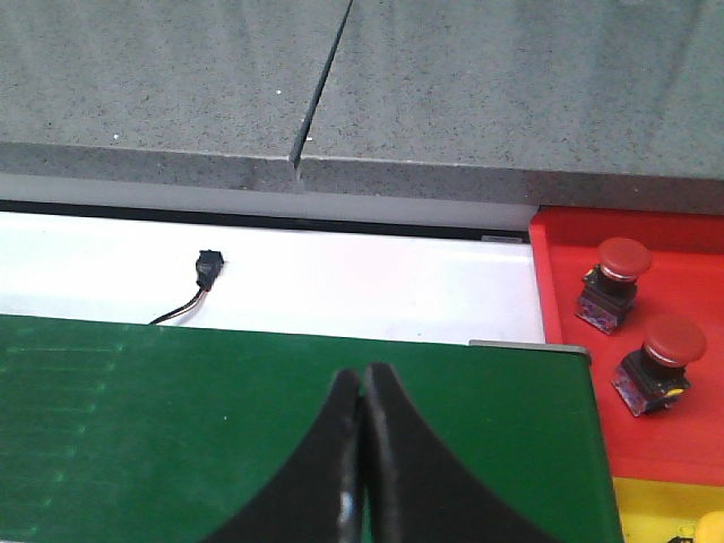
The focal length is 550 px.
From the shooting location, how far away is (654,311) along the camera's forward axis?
468mm

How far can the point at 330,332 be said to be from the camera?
0.471 m

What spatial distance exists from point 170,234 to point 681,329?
453 millimetres

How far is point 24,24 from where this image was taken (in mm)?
709

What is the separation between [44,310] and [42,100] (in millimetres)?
223

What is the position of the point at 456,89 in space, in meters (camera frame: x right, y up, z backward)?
(0.091, 0.171, -0.559)

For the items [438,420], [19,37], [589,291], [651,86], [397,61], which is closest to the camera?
[438,420]

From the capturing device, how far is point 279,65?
0.610 meters

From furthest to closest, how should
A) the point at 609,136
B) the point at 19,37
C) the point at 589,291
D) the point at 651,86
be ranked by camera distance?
the point at 19,37 > the point at 651,86 > the point at 609,136 > the point at 589,291

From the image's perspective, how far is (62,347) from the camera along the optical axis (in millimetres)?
386

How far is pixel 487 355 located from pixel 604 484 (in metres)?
0.098

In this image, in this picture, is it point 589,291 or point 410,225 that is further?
point 410,225

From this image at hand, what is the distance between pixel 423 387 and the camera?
1.153 ft

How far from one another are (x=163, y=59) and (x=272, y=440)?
47.7cm

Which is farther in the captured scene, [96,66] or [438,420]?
[96,66]

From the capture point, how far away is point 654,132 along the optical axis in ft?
1.621

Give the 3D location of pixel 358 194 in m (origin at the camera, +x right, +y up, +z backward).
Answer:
(-0.007, 0.060, -0.506)

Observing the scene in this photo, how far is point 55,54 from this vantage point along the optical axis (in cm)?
64.4

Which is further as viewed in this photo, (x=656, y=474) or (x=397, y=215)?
(x=397, y=215)

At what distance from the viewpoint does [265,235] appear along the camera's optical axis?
55.4cm

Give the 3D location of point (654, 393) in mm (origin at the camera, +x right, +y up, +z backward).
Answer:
(195, -90, -378)

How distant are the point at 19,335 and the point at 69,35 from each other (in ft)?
1.471

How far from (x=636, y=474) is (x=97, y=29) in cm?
73.3
